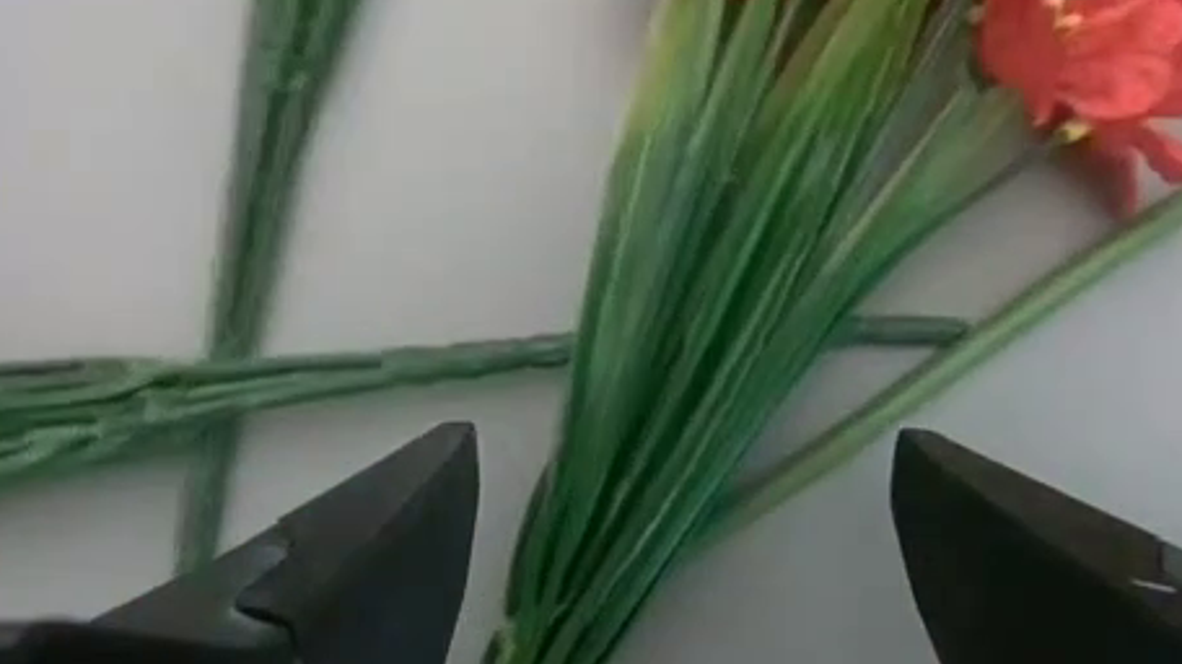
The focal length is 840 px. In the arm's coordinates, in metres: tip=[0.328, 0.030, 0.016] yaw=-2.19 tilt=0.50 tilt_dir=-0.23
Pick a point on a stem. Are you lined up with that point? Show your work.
Stem: pixel (830, 450)
Where the gripper would land: (702, 448)
Offset right in the image ≈ 0.019 m
Offset up in the image ≈ -0.001 m
Image right, in the arm's axes = (cos(yaw), sin(yaw)) = (cos(-2.19), sin(-2.19)) = (-0.580, -0.814)
Image up, in the arm's axes = (-sin(yaw), cos(yaw)) = (0.814, -0.580)
Move = offset right × image right + offset up × image up = 0.019 × (-0.580, -0.814) + (-0.001) × (0.814, -0.580) = (-0.012, -0.015) m
Target = tip + move = (0.328, 0.030) + (-0.012, -0.015) = (0.316, 0.015) m
Distance to move = √((-0.012)² + (-0.015)²) = 0.019 m
Lined up (within 0.02 m)? 0.019 < 0.02, so yes
